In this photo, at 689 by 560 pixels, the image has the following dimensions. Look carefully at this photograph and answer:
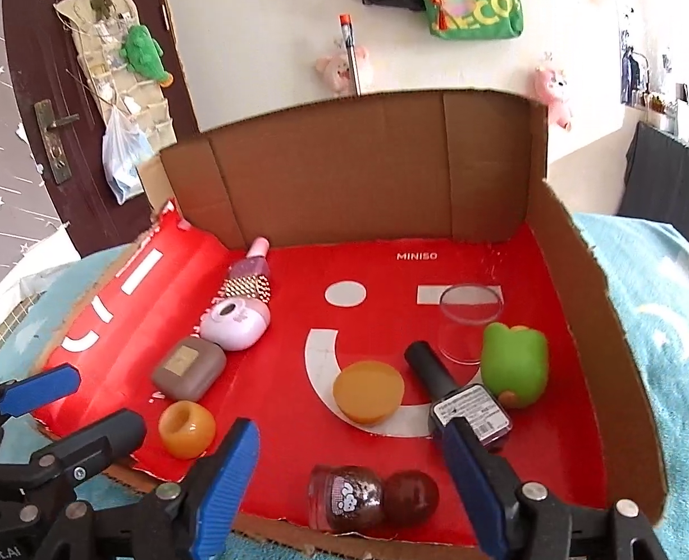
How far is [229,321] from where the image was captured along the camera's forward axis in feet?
0.747

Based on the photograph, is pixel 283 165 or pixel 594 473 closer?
pixel 594 473

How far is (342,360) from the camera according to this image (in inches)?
8.46

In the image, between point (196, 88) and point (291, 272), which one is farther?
point (196, 88)

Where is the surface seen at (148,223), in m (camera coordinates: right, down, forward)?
(-0.675, -0.218, 1.051)

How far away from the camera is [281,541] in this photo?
0.318 ft

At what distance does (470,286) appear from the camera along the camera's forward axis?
0.257m

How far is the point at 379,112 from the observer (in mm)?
253

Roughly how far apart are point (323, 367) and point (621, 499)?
18.2 cm

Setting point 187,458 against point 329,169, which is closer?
point 187,458

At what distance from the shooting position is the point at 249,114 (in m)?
1.284

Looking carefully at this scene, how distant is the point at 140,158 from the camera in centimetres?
87.4

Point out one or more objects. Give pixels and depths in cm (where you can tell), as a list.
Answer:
- clear cup (470, 321)
- orange lid (369, 391): 17.2 cm
- green toy (515, 363): 15.1 cm
- dark bottle (452, 394): 15.9 cm
- red cap (413, 498): 11.8 cm
- red-lined cardboard tray (545, 438): 14.1 cm

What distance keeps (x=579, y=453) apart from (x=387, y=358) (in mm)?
129

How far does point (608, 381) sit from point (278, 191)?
0.298 metres

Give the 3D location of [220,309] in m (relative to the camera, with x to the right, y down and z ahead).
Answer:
(-0.092, 0.020, 0.243)

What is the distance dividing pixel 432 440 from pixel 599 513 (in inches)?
4.36

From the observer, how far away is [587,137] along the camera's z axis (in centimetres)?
105.4
